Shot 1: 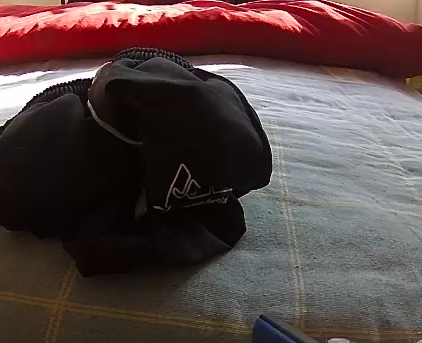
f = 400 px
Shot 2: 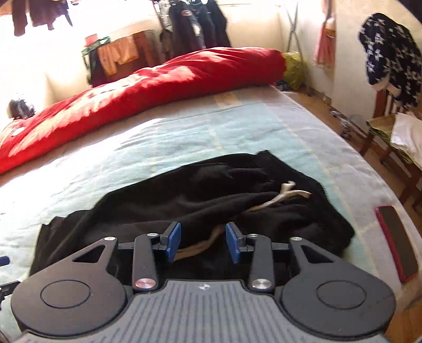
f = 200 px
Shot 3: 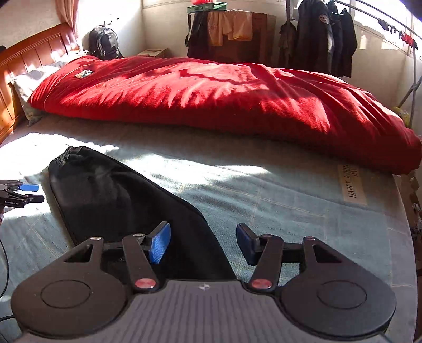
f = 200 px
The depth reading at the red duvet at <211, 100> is five hundred four millimetres.
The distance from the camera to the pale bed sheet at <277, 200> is three hundred eighty-one millimetres.
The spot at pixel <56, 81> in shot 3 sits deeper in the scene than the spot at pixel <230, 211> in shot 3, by three hundred ninety-five millimetres.
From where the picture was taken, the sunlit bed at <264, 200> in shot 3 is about three hundred eighty-three millimetres away.
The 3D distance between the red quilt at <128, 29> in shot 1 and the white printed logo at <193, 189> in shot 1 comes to seven hundred forty-four millimetres.
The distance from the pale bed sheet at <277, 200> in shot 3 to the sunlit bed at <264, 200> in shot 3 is twenty-nine millimetres.
